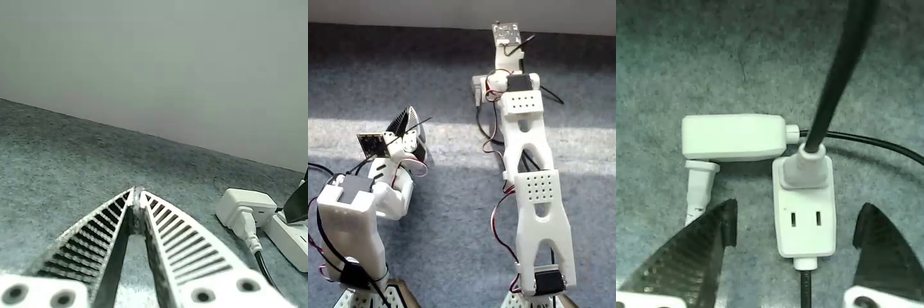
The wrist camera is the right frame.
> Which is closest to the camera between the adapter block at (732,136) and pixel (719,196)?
The adapter block at (732,136).
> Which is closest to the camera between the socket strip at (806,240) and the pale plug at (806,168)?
The pale plug.
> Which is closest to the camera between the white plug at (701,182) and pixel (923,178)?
The white plug at (701,182).
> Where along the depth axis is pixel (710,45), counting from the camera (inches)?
Approx. 6.4 in.
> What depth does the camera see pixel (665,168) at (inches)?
Approx. 6.0 in.
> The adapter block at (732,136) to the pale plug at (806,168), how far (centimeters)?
Approx. 3.6 cm.
